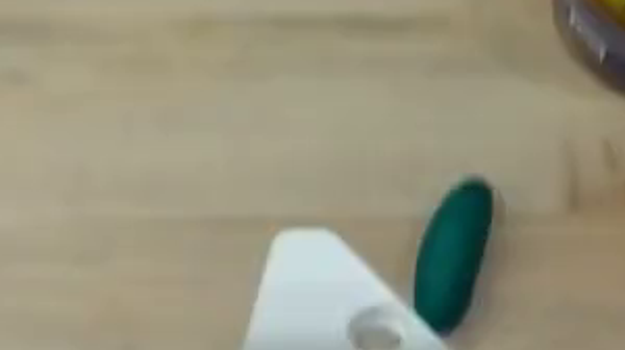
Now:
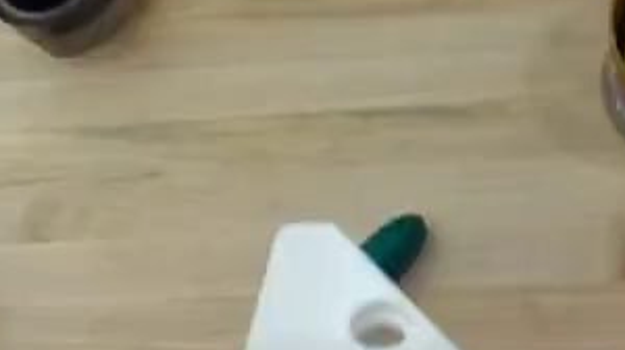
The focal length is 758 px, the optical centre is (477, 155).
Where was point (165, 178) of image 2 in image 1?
[34, 83]
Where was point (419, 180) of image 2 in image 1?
[341, 96]
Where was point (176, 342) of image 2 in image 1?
[35, 273]
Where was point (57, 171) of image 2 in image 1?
out of view
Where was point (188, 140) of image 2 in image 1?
[66, 41]
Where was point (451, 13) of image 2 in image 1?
out of view
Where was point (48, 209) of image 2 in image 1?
out of view
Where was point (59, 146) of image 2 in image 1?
out of view
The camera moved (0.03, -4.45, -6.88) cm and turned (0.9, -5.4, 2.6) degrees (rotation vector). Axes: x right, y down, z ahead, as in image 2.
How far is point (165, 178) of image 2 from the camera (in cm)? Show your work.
Match in image 1: (34, 83)
Lens distortion: small
With the camera's turn undone = (34, 83) rotated by (-0.9, 5.4, -2.6) degrees = (123, 116)
Disparity in y = 116 − 178 = -62 px
Pixels from centre = 116 − 155 = -39 px
Depth = (focal length × move down − pixels from centre × move ahead) ÷ disparity = (758 × (-4.45) − (-39) × (-6.88)) ÷ (-62) = (-3373.1 − 268.32) ÷ (-62) = -3641.42 ÷ (-62) = 58.7 cm
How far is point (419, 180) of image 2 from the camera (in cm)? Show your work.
Match in image 1: (341, 96)
Lens distortion: small
With the camera's turn undone = (341, 96) rotated by (-0.9, 5.4, -2.6) degrees = (412, 113)
Disparity in y = 113 − 180 = -67 px
Pixels from centre = 113 − 155 = -42 px
Depth = (focal length × move down − pixels from centre × move ahead) ÷ disparity = (758 × (-4.45) − (-42) × (-6.88)) ÷ (-67) = (-3373.1 − 288.96) ÷ (-67) = -3662.06 ÷ (-67) = 54.7 cm
